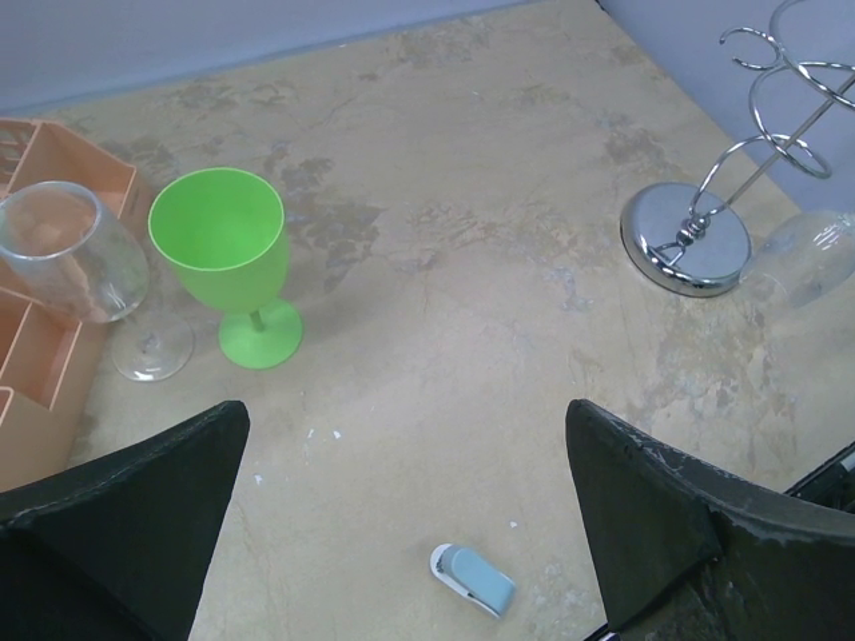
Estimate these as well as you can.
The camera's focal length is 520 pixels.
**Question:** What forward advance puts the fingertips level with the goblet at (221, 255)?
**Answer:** 223 mm

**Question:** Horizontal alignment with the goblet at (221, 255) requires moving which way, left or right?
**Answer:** Left

